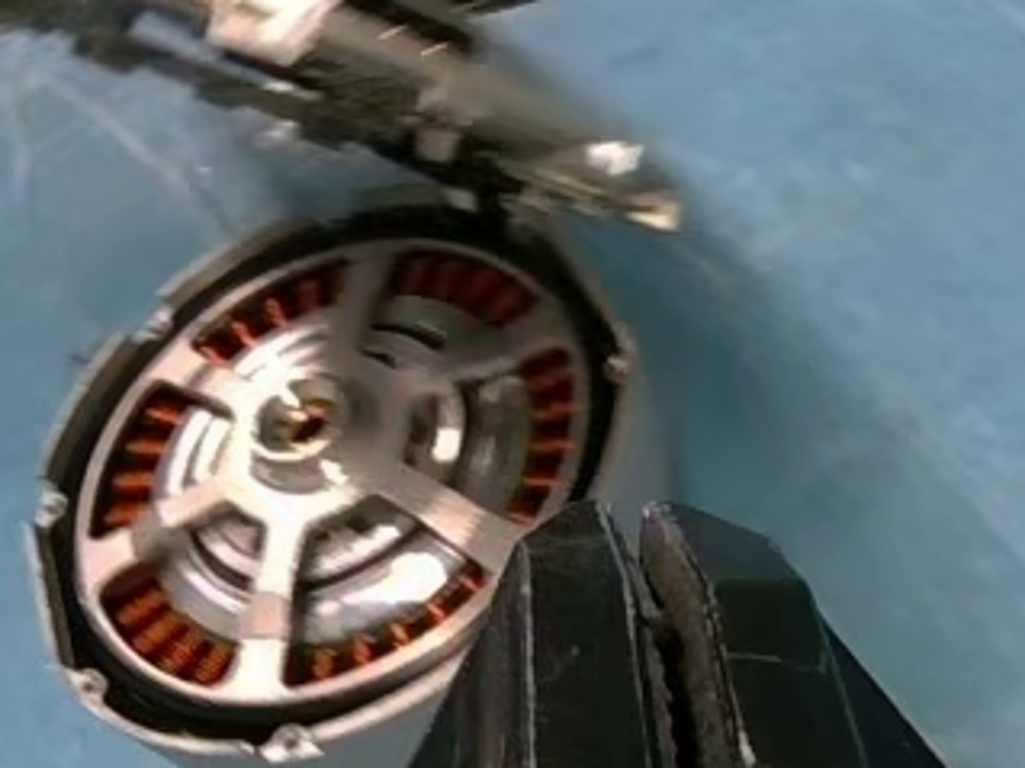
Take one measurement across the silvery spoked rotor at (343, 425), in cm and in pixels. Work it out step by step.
Physical span: about 8.4 cm
Edges: (137, 734), (475, 229)
Span in pixels = sqrt((475 - 137)^2 + (734 - 229)^2) = 608 px
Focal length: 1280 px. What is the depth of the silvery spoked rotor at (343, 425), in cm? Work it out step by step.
Distance from the camera = focal length * physical span / span in pixels = 1280 * 8.4 / 608 = 17.7 cm
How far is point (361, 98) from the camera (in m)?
0.140
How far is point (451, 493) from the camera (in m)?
0.164
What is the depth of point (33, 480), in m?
0.230
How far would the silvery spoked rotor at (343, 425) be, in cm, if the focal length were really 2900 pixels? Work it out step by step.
Distance from the camera = focal length * physical span / span in pixels = 2900 * 8.4 / 608 = 40.1 cm
